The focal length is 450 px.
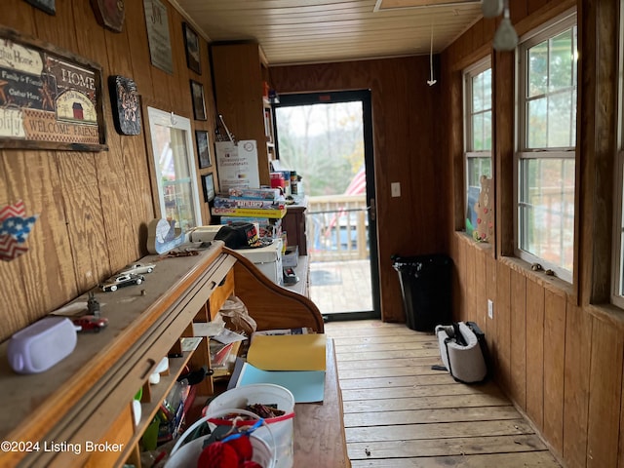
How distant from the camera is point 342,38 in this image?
3.02 metres

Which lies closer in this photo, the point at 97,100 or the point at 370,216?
the point at 97,100

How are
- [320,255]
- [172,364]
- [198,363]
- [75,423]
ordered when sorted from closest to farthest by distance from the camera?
[75,423]
[172,364]
[198,363]
[320,255]

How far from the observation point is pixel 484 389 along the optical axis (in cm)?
282

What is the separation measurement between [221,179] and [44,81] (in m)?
1.86

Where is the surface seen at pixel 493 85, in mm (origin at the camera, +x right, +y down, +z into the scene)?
(1079, -883, 2645)

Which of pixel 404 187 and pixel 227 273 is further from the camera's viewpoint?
pixel 404 187

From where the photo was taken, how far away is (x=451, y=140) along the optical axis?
11.5ft

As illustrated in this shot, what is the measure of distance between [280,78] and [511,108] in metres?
1.98

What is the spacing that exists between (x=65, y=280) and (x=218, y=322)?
60 cm

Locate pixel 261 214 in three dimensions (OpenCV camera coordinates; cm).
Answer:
(-29, -12, 258)

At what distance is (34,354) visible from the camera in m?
0.67

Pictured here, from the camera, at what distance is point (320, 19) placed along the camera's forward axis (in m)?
2.53

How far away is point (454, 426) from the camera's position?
97.2 inches

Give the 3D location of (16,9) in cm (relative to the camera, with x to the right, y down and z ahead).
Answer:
(-63, -48, 95)

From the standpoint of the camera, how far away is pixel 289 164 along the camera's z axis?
418 cm

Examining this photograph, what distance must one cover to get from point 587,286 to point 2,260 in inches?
76.5

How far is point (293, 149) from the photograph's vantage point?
4.12 meters

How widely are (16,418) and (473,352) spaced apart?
274cm

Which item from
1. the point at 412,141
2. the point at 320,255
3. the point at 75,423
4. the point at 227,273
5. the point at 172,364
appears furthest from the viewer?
the point at 320,255

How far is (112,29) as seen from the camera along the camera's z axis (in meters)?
1.43

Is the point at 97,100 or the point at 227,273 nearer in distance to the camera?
the point at 97,100

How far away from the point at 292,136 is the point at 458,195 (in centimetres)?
155
